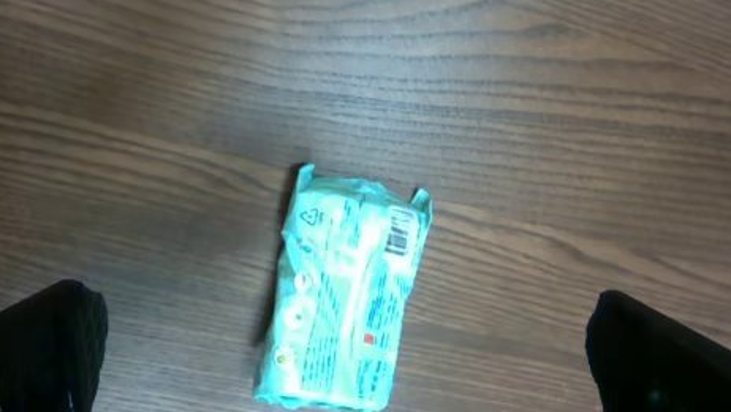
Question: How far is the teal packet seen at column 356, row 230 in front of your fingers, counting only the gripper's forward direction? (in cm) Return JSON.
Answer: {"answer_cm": 14.7}

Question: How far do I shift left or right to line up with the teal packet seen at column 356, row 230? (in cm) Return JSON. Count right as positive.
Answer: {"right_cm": 0.8}

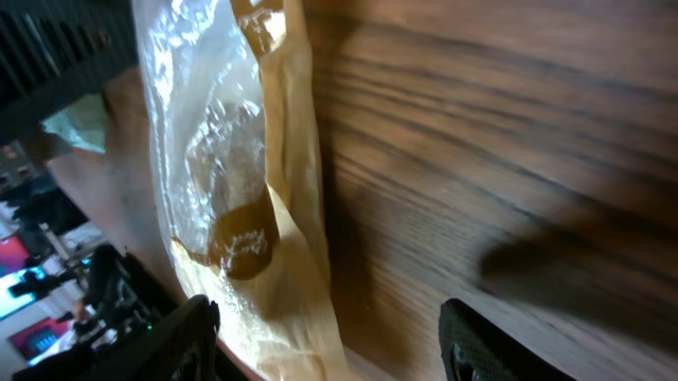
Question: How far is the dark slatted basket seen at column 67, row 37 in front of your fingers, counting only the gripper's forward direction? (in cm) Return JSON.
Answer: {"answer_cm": 6.2}

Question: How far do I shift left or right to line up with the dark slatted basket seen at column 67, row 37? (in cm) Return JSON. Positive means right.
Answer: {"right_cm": -9.7}

